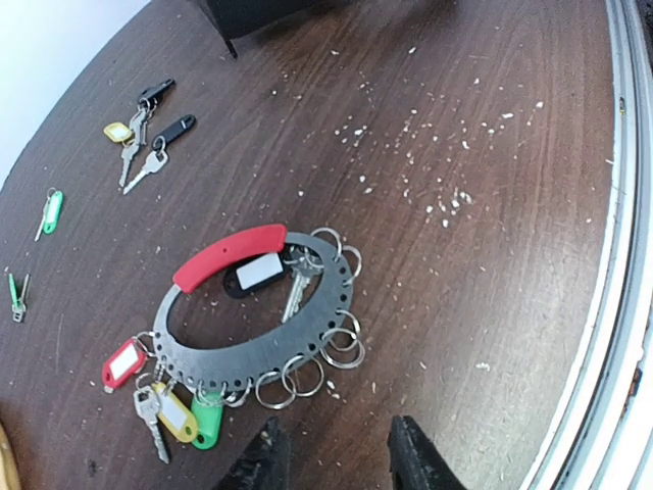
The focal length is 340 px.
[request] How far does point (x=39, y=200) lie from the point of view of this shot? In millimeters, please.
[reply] The camera is 305 mm from point (x=39, y=200).
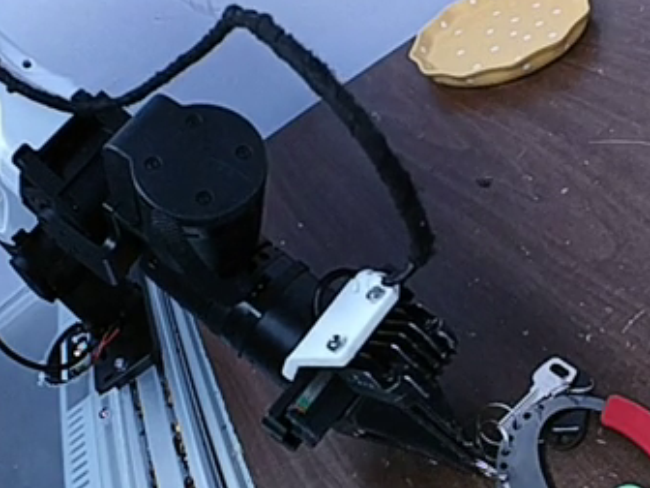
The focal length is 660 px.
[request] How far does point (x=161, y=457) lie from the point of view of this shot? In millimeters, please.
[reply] The camera is 456 mm from point (x=161, y=457).
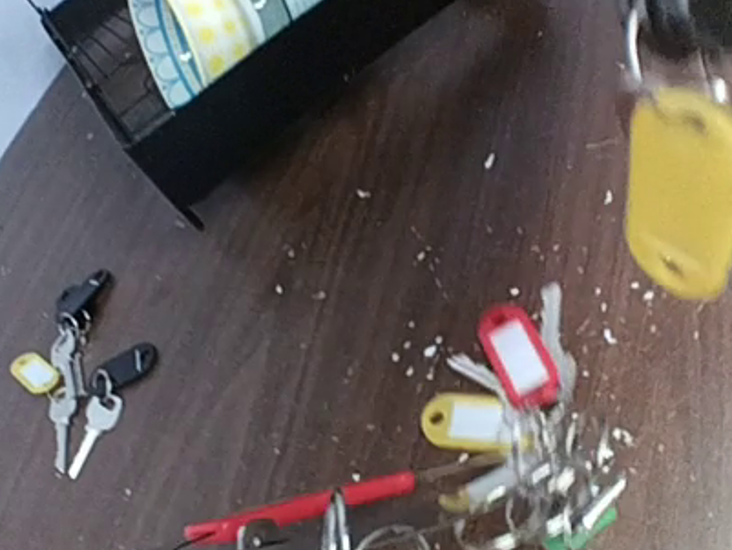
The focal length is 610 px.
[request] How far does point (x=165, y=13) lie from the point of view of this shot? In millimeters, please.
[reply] The camera is 365 mm from point (x=165, y=13).
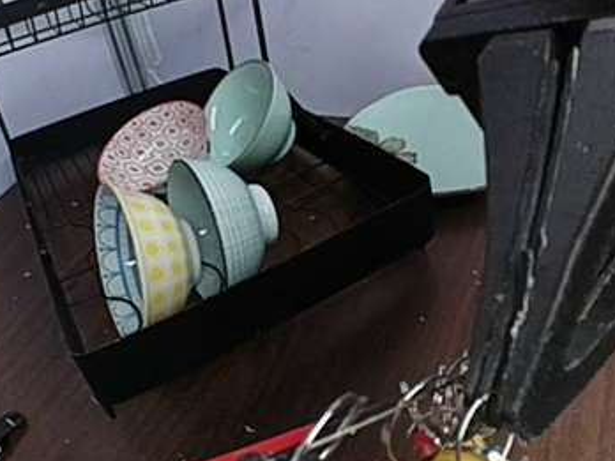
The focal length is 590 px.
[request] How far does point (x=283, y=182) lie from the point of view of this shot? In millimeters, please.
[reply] The camera is 579 mm from point (x=283, y=182).
